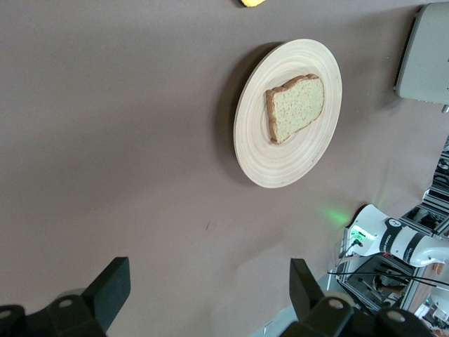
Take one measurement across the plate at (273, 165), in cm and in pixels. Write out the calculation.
Real size ≈ 29.6 cm
Opposite edges: (263, 186), (311, 40)
Apparent size = √((311 - 263)² + (186 - 40)²) = 154 px
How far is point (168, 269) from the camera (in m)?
0.557
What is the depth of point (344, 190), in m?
0.884
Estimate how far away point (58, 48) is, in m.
0.321
